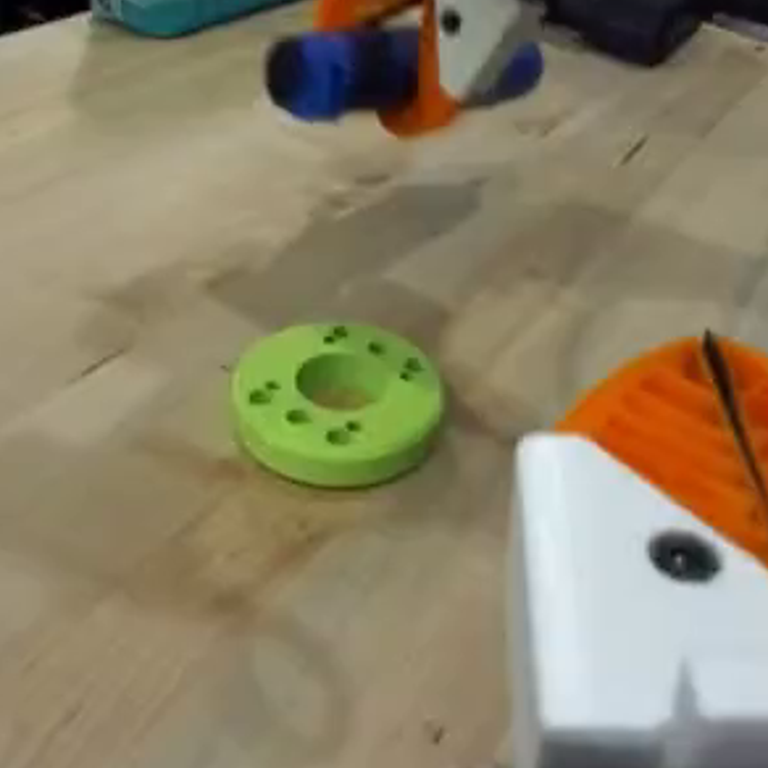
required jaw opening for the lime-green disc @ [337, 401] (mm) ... 85
